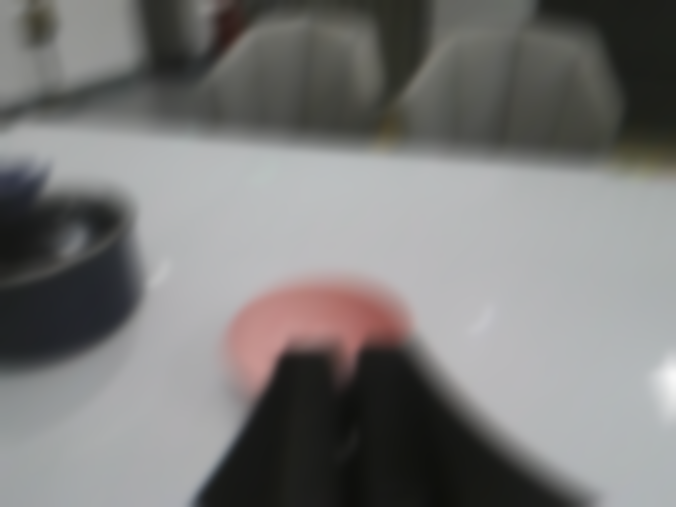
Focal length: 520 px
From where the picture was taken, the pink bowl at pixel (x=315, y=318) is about 42.5 centimeters away.
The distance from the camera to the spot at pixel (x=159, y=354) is 44.2 centimeters.
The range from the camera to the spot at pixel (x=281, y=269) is 56.2 centimeters.
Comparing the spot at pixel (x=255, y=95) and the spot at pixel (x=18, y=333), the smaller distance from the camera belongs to the spot at pixel (x=18, y=333).
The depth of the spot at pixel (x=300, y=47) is 138.8 centimeters.
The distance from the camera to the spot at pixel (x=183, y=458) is 35.1 centimeters.
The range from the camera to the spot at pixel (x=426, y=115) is 122.2 centimeters.
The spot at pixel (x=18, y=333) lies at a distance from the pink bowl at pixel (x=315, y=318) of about 23.0 centimeters.
